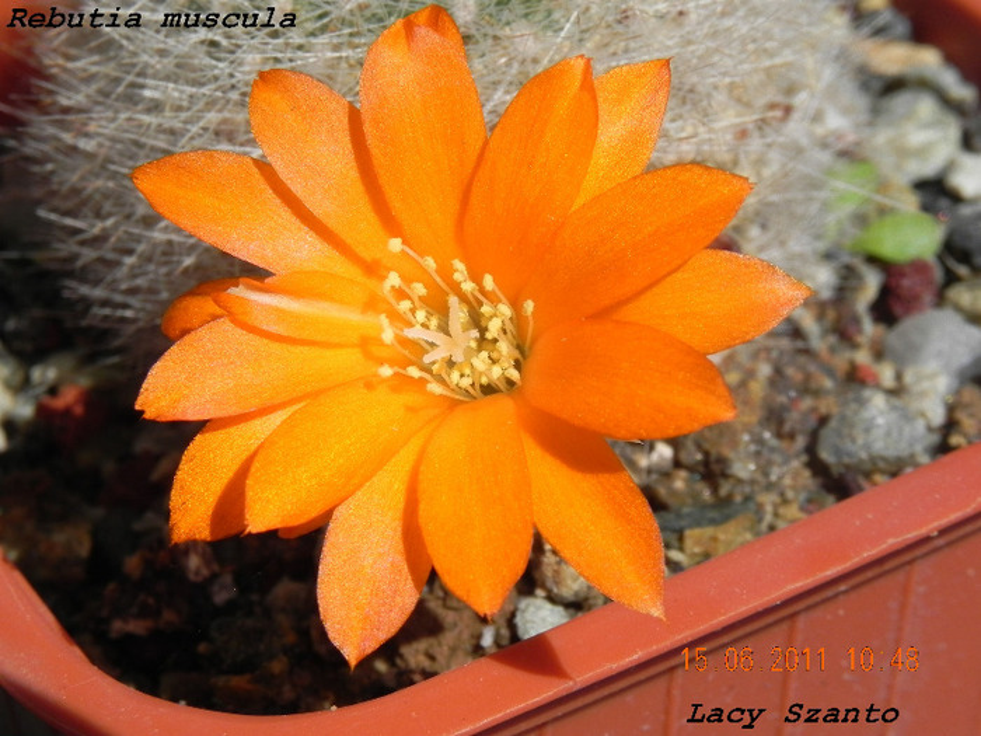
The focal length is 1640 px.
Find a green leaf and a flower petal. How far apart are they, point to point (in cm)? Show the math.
Green leaf: at (900, 237), depth ≈ 11.7 cm
Flower petal: at (422, 126), depth ≈ 8.1 cm
Offset in the image plane ≈ 3.3 cm
Depth offset = 11.7 - 8.1 = 3.6 cm
Total distance = √(offset in the image plane² + depth offset²) = √(3.3² + 3.6²) = 4.9 cm
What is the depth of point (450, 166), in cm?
8.2
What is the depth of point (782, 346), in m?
0.113
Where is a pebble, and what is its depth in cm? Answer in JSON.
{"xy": [873, 435], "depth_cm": 10.5}
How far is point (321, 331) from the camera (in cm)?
8.2
